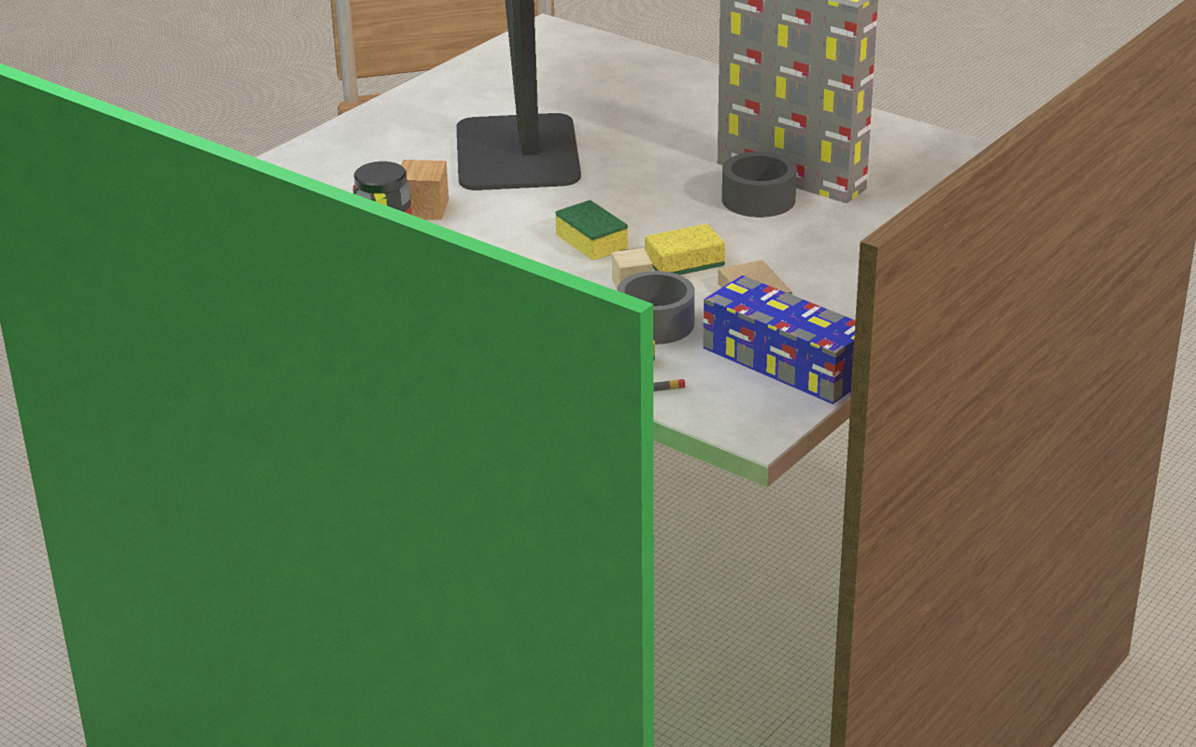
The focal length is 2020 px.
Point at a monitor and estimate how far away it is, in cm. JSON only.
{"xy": [497, 135], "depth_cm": 289.8}
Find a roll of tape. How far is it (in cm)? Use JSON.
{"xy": [666, 303], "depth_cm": 249.3}
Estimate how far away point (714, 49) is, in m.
5.157
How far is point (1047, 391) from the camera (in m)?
2.481
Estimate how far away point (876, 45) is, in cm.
516.5
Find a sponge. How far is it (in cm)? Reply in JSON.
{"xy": [591, 230], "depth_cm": 259.8}
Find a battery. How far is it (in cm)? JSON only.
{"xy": [669, 385], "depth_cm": 233.7}
